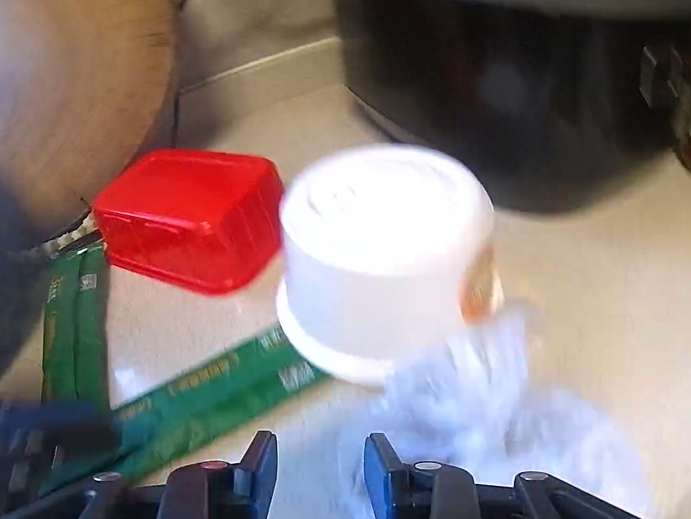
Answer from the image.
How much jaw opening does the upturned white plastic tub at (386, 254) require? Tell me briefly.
Probably around 10.0 centimetres.
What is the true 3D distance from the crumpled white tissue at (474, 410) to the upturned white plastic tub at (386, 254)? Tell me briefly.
Close to 8.2 centimetres.
